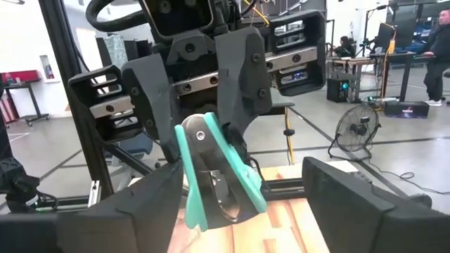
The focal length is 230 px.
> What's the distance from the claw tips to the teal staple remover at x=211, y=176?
About 17 mm.
